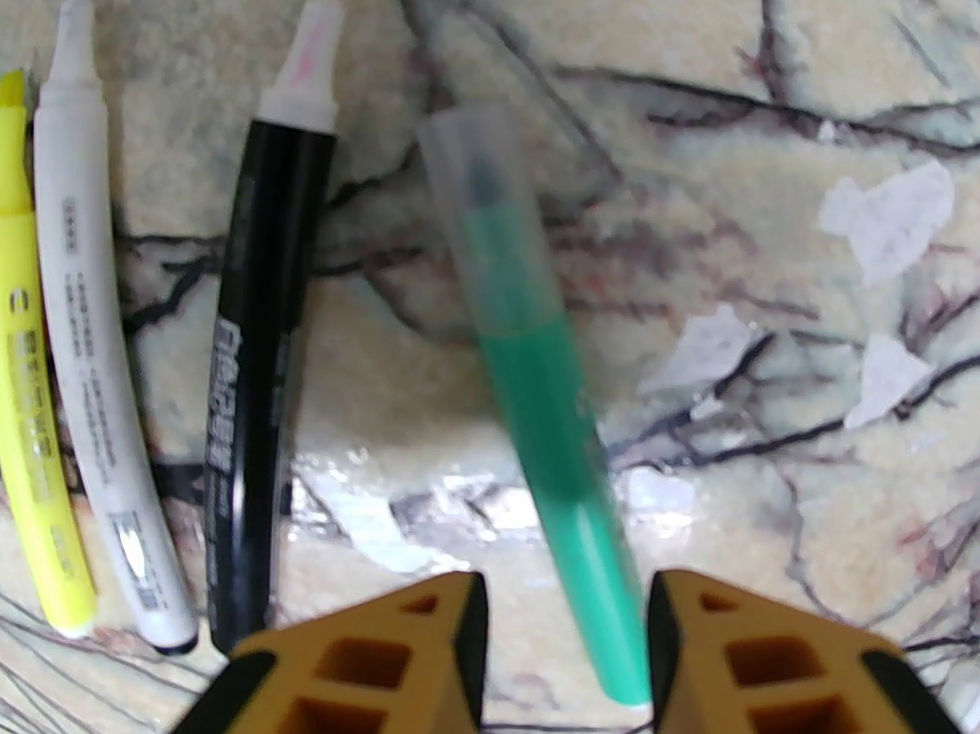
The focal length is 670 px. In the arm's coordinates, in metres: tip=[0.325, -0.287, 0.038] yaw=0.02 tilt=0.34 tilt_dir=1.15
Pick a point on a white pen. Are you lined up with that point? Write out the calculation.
White pen: pixel (89, 337)
Where the gripper would land: (514, 486)
Offset right in the image ≈ -0.074 m
Offset up in the image ≈ 0.032 m
Image right, in the arm's axes = (cos(yaw), sin(yaw)) = (cos(0.02), sin(0.02)) = (1.000, 0.020)
Image up, in the arm's axes = (-sin(yaw), cos(yaw)) = (-0.020, 1.000)
Move = offset right × image right + offset up × image up = -0.074 × (1.000, 0.020) + 0.032 × (-0.020, 1.000) = (-0.075, 0.031) m
Goal = tip + move = (0.325, -0.287) + (-0.075, 0.031) = (0.250, -0.256) m
Length of the move = √((-0.075)² + 0.031²) = 0.081 m
Lined up (within 0.02 m)? 0.081 ≥ 0.02, so no
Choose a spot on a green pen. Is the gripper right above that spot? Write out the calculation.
Green pen: pixel (534, 375)
Where the gripper would land: (514, 486)
Offset right in the image ≈ 0.003 m
Offset up in the image ≈ 0.026 m
Image right, in the arm's axes = (cos(yaw), sin(yaw)) = (cos(0.02), sin(0.02)) = (1.000, 0.020)
Image up, in the arm's axes = (-sin(yaw), cos(yaw)) = (-0.020, 1.000)
Move = offset right × image right + offset up × image up = 0.003 × (1.000, 0.020) + 0.026 × (-0.020, 1.000) = (0.002, 0.026) m
Goal = tip + move = (0.325, -0.287) + (0.002, 0.026) = (0.327, -0.261) m
Length of the move = √(0.002² + 0.026²) = 0.026 m
Lined up (within 0.02 m)? 0.026 ≥ 0.02, so no
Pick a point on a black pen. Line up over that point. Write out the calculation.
Black pen: pixel (257, 375)
Where the gripper would land: (514, 486)
Offset right in the image ≈ -0.042 m
Offset up in the image ≈ 0.027 m
Image right, in the arm's axes = (cos(yaw), sin(yaw)) = (cos(0.02), sin(0.02)) = (1.000, 0.020)
Image up, in the arm's axes = (-sin(yaw), cos(yaw)) = (-0.020, 1.000)
Move = offset right × image right + offset up × image up = -0.042 × (1.000, 0.020) + 0.027 × (-0.020, 1.000) = (-0.043, 0.026) m
Goal = tip + move = (0.325, -0.287) + (-0.043, 0.026) = (0.282, -0.261) m
Length of the move = √((-0.043)² + 0.026²) = 0.050 m
Lined up before moving (within 0.02 m)? 0.050 ≥ 0.02, so no
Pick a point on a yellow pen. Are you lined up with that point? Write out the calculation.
Yellow pen: pixel (29, 375)
Where the gripper would land: (514, 486)
Offset right in the image ≈ -0.095 m
Offset up in the image ≈ 0.024 m
Image right, in the arm's axes = (cos(yaw), sin(yaw)) = (cos(0.02), sin(0.02)) = (1.000, 0.020)
Image up, in the arm's axes = (-sin(yaw), cos(yaw)) = (-0.020, 1.000)
Move = offset right × image right + offset up × image up = -0.095 × (1.000, 0.020) + 0.024 × (-0.020, 1.000) = (-0.095, 0.022) m
Goal = tip + move = (0.325, -0.287) + (-0.095, 0.022) = (0.230, -0.265) m
Length of the move = √((-0.095)² + 0.022²) = 0.098 m
Lined up (within 0.02 m)? 0.098 ≥ 0.02, so no
